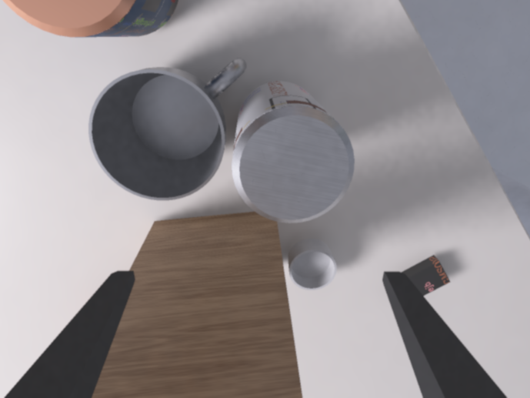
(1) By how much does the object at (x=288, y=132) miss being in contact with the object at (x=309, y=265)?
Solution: 3 inches
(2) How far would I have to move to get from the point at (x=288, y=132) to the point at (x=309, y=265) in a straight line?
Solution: 8 inches
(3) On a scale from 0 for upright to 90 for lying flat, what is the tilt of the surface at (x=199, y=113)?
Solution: 90 deg
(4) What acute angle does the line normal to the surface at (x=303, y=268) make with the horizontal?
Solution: 90 deg
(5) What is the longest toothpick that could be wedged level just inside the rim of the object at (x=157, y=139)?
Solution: 3 inches
